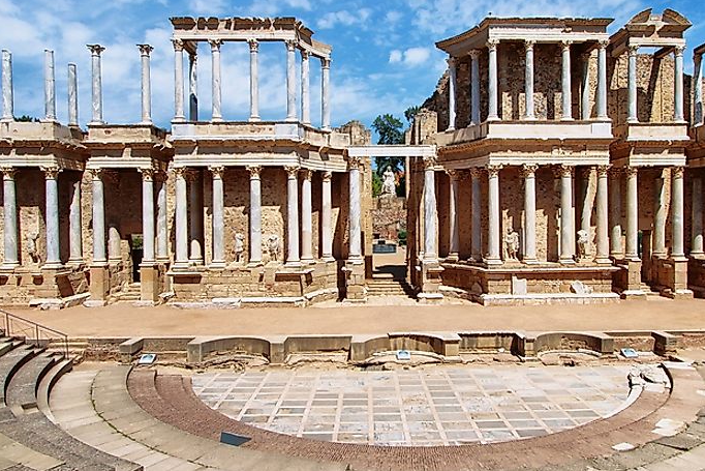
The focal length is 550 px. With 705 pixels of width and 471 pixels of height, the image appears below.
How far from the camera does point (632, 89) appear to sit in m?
25.1

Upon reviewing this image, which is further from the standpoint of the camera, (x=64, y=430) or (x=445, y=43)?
(x=445, y=43)

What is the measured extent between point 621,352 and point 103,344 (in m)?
14.8

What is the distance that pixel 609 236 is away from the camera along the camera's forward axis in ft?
85.4

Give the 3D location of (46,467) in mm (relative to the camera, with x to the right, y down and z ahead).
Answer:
(-4408, 3341, 8246)

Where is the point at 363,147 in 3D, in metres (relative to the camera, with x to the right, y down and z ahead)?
(0.57, -4.20, 25.95)

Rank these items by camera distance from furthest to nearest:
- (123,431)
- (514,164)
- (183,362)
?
1. (514,164)
2. (183,362)
3. (123,431)

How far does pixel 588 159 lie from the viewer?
2395 cm

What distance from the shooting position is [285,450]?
990 centimetres

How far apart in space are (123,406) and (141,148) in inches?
616

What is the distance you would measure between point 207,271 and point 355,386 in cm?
1244

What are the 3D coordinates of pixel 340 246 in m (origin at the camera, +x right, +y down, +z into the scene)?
(-0.56, 0.57, 28.47)

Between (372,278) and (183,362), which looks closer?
(183,362)

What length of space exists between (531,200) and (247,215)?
1308 centimetres

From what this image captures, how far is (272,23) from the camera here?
24.5 metres

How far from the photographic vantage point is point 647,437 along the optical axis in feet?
33.1

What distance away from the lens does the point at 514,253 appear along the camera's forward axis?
81.1 ft

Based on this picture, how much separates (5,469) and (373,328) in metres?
11.7

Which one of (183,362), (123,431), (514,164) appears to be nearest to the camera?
(123,431)

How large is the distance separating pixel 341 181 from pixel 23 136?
1413 cm

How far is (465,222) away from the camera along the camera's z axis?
27.2 meters

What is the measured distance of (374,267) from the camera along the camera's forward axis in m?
34.0
